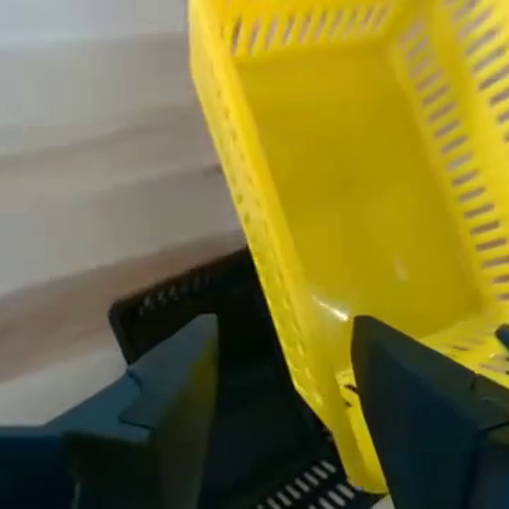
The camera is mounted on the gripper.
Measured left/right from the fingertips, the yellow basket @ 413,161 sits 76 millimeters right.
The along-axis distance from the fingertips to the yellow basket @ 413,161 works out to 153 millimeters.
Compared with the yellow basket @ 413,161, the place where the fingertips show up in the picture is lower.
